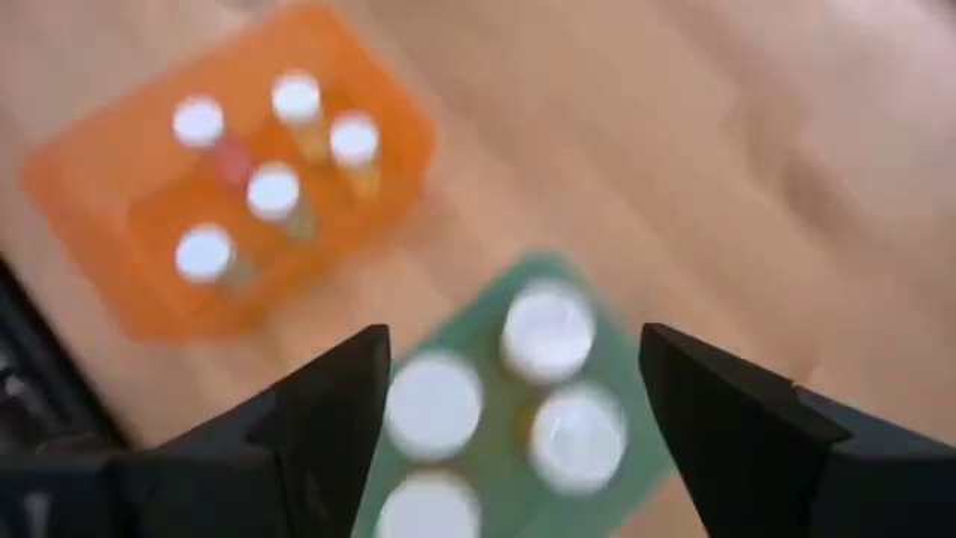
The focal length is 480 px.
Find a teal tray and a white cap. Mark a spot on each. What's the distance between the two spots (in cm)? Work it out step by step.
Teal tray: pixel (526, 513), depth: about 27.9 cm
White cap: pixel (433, 408), depth: about 22.3 cm
Offset across the image: about 9.1 cm
Depth offset = 27.9 - 22.3 = 5.6 cm
Total distance = sqrt(offset across the image^2 + depth offset^2) = sqrt(9.1^2 + 5.6^2) = 10.7 cm
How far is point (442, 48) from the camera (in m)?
0.364
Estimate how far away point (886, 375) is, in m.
0.318
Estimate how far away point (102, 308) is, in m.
0.296
